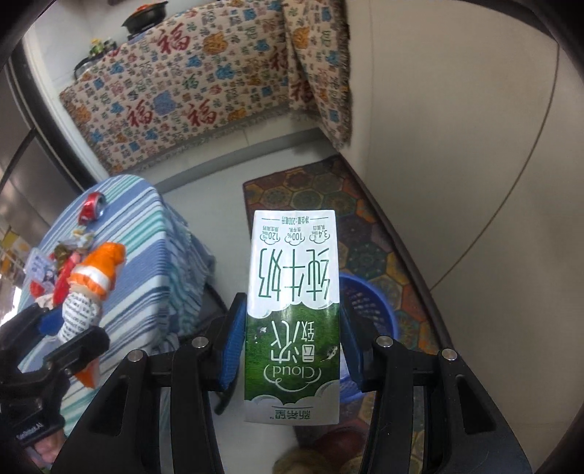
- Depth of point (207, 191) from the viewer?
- I'd estimate 104.6 centimetres.
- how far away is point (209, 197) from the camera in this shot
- Approximately 102.1 centimetres.
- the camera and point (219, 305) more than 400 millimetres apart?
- yes
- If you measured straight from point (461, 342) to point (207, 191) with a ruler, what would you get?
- Around 117.3 centimetres.
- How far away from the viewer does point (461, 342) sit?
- The depth is 41.8 centimetres.
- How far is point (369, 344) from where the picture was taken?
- Approximately 7.4 centimetres.
